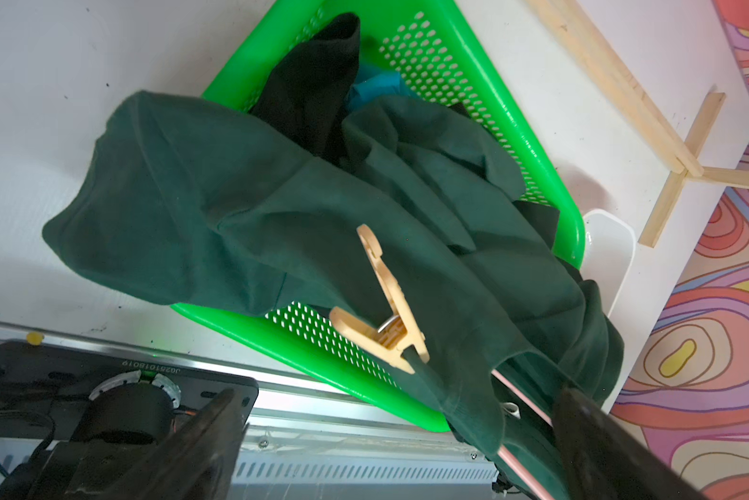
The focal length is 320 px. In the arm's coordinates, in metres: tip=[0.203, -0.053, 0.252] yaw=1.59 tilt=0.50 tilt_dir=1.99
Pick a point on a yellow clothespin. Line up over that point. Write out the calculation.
Yellow clothespin: at (407, 335)
Going straight down, the gripper lands at: (281, 216)
Gap right in the picture: about 0.024 m
Gap up in the picture: about -0.006 m
Picture right, in the arm's axes = (cos(yaw), sin(yaw)) = (cos(1.59), sin(1.59)) = (-0.019, 1.000)
Picture up, in the arm's axes = (-sin(yaw), cos(yaw)) = (-1.000, -0.019)
Move = gap right * picture right + gap up * picture up = 0.024 * (-0.019, 1.000) + (-0.006) * (-1.000, -0.019) = (0.006, 0.024) m
Goal = tip + move = (0.203, -0.053) + (0.006, 0.024) = (0.209, -0.029) m
Length of the move = sqrt(0.006^2 + 0.024^2) = 0.025 m
Lined up already (within 0.02 m)? 0.025 >= 0.02, so no
